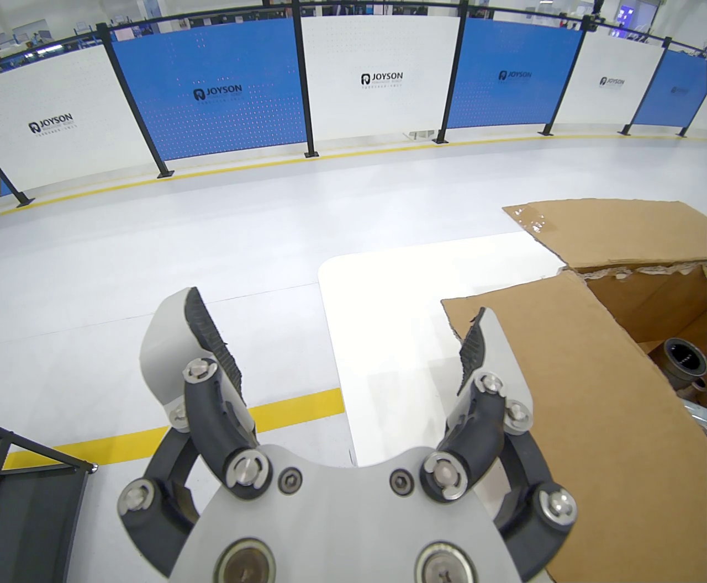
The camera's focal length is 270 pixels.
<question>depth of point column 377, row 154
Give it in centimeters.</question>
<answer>approx. 261.2 centimeters</answer>
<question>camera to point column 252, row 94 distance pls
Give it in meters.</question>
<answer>approx. 2.202 meters</answer>
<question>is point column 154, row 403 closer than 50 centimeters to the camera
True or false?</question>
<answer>false</answer>
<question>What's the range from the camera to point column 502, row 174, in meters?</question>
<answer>approx. 2.302 meters</answer>
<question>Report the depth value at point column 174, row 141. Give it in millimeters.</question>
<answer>approx. 2284 millimeters</answer>
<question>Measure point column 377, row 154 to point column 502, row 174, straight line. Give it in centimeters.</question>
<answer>approx. 116.7 centimeters</answer>
